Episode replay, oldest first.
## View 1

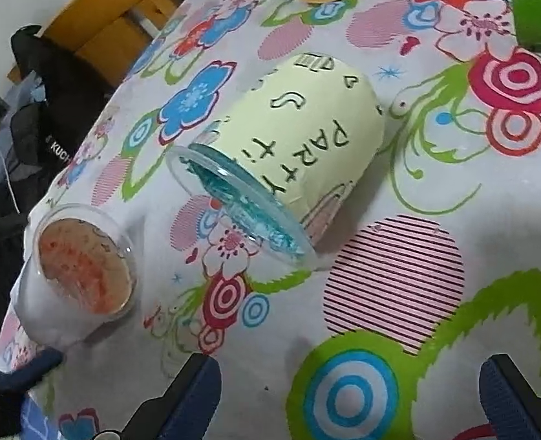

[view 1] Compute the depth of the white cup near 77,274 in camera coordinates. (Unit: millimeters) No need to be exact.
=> 220
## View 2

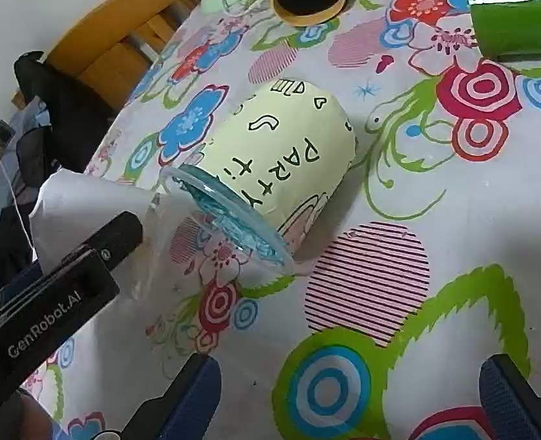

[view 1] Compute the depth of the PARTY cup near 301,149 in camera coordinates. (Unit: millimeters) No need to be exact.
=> 137
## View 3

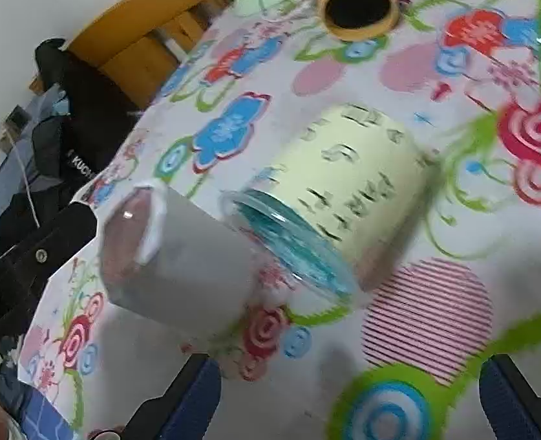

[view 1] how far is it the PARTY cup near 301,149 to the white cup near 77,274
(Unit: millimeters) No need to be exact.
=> 163
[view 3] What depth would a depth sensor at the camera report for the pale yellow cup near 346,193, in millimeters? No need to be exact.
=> 150
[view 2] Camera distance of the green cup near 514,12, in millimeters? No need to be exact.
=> 151
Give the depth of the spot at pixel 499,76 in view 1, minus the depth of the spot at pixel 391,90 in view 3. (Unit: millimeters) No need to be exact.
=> -89
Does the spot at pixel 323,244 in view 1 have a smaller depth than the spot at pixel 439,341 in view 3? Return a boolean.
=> False
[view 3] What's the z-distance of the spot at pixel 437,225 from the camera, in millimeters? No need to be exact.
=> 182
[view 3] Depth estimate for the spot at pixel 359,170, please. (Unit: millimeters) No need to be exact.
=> 153
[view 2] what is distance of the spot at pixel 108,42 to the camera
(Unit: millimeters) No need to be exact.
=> 855
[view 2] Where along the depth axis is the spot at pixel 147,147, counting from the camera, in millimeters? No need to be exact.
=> 392
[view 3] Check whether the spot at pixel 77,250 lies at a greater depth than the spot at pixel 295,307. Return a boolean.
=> False
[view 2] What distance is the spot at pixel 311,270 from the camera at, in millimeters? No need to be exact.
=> 189
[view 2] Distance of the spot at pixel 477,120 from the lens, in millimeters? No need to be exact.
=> 174
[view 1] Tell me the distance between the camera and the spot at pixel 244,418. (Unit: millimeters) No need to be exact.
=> 157
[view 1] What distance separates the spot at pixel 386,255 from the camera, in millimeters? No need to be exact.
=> 158
